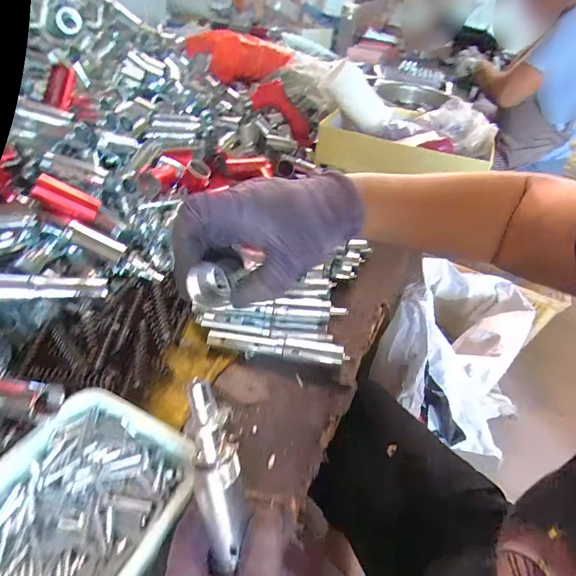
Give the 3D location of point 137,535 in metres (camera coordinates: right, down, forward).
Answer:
(-0.098, 0.161, 0.236)

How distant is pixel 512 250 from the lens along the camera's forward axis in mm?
313

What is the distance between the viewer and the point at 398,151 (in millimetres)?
616

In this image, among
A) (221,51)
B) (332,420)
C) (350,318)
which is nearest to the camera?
(332,420)

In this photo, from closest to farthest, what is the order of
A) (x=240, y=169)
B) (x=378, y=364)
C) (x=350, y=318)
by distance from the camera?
(x=350, y=318)
(x=240, y=169)
(x=378, y=364)

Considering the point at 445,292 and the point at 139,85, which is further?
the point at 445,292

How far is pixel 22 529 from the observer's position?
24.4 cm

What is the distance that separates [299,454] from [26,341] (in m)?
0.280

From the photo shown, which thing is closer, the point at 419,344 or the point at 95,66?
the point at 95,66

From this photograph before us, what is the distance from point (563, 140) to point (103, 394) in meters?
1.514

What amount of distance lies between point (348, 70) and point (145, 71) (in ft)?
1.216

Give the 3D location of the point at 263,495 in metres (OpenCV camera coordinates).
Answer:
(-0.020, 0.164, 0.285)

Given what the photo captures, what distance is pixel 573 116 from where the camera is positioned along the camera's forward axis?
3.857 ft

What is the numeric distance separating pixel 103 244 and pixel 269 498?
313 millimetres

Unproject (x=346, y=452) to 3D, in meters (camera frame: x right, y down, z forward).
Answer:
(0.081, 0.230, 0.505)

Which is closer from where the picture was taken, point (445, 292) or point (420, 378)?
point (420, 378)

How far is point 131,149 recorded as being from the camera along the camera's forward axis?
49.9 centimetres

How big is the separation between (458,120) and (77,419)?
2.374ft

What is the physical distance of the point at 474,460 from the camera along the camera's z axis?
0.907 metres

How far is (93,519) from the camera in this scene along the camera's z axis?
9.73 inches

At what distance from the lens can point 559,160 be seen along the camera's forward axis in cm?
125.0

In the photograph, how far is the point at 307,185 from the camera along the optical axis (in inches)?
9.64

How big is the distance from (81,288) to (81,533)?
21.7 cm
